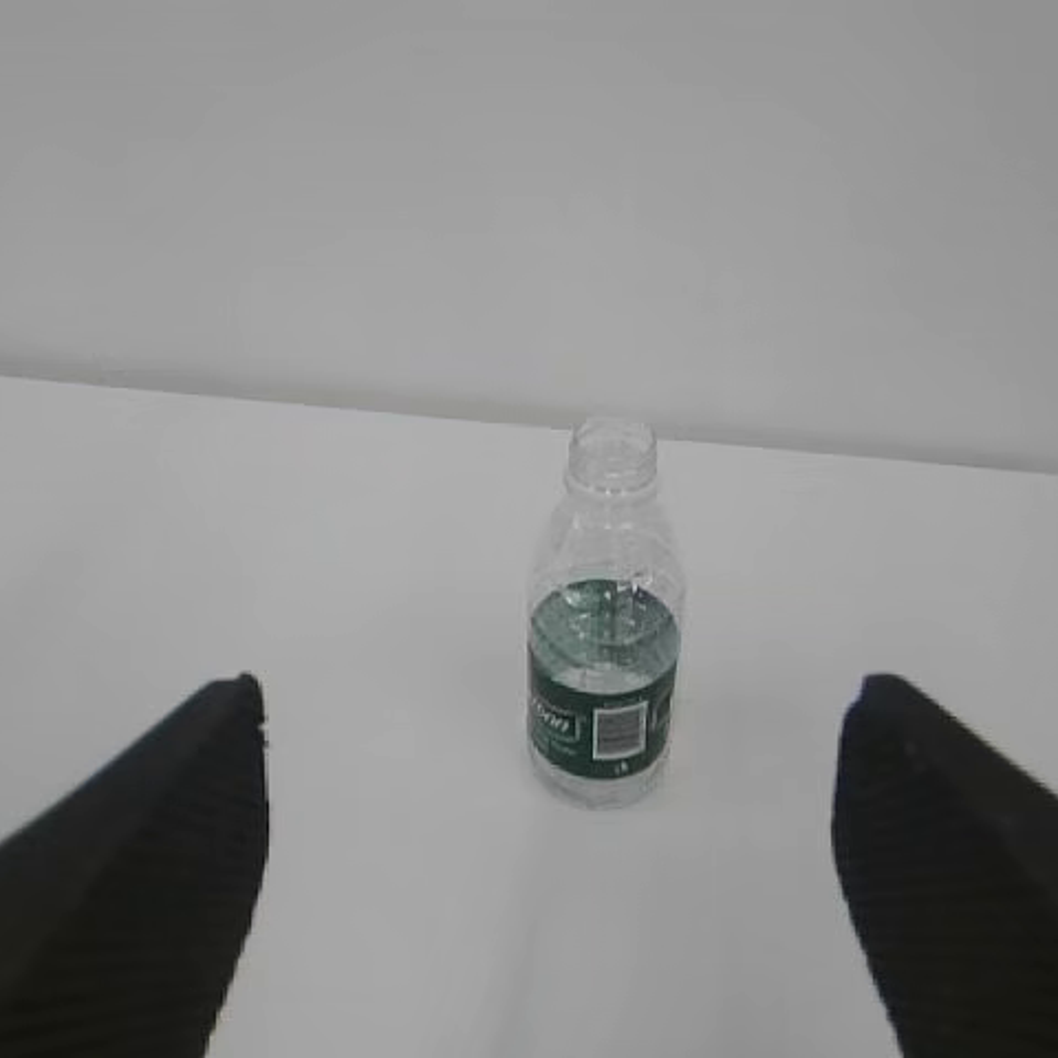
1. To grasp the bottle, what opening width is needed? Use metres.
Probably around 0.055 metres.
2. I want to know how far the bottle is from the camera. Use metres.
Depth: 0.376 metres.
